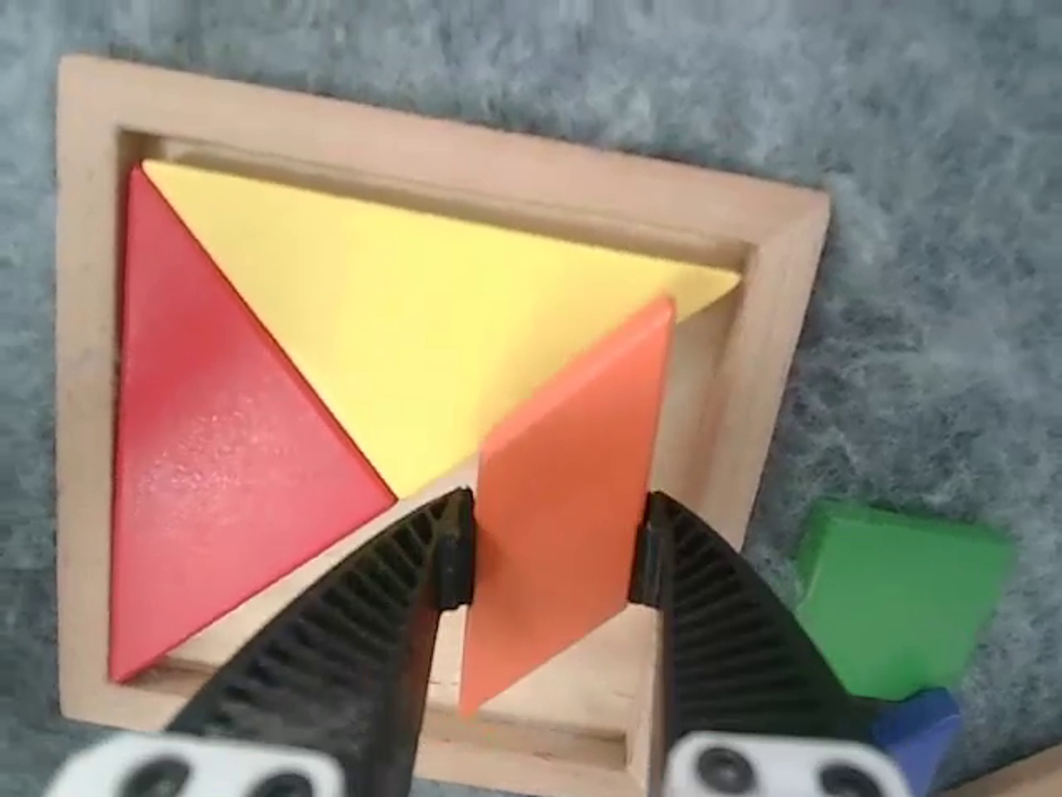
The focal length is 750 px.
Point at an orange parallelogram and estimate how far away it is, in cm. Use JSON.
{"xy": [565, 498], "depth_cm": 11.7}
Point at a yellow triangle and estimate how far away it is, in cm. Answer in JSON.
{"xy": [414, 298], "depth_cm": 12.9}
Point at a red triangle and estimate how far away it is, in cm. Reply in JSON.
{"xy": [208, 432], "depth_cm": 13.8}
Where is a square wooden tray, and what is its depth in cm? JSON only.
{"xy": [433, 145], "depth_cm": 12.1}
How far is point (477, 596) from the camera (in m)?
0.12
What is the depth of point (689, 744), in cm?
7.5
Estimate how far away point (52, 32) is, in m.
0.13
